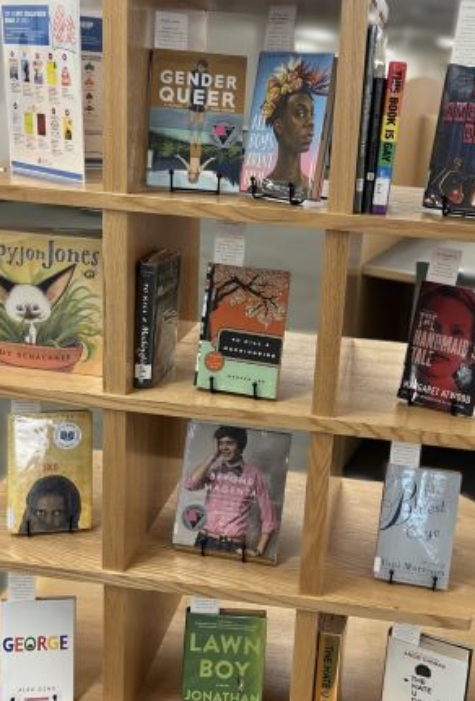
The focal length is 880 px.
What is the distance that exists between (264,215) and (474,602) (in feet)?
2.67

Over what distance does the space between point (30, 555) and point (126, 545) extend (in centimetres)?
19

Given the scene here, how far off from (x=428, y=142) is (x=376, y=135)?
1.81 metres

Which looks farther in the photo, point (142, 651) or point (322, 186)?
point (142, 651)

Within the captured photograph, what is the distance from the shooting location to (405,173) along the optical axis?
2.87 m

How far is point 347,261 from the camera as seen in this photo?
147cm

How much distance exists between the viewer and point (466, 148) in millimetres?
1422

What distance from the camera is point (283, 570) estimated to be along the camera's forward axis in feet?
5.51

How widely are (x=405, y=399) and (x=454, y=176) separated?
415 mm

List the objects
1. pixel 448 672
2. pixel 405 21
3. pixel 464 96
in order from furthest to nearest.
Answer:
pixel 405 21, pixel 448 672, pixel 464 96

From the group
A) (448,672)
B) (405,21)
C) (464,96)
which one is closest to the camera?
(464,96)

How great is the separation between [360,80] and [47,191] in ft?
1.79

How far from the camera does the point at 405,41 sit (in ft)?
50.2

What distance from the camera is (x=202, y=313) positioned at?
5.20 ft

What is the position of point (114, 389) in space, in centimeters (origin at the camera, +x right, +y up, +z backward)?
(-22, -7, -157)

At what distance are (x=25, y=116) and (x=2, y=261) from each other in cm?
26

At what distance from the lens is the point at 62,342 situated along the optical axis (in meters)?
1.64

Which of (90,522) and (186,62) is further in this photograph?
(90,522)

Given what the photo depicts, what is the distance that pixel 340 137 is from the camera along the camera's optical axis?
4.55ft

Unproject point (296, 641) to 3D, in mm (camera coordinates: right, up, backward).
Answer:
(113, -554, -1672)

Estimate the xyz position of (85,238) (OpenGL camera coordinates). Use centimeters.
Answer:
(-27, 20, -157)

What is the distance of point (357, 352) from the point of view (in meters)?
1.85
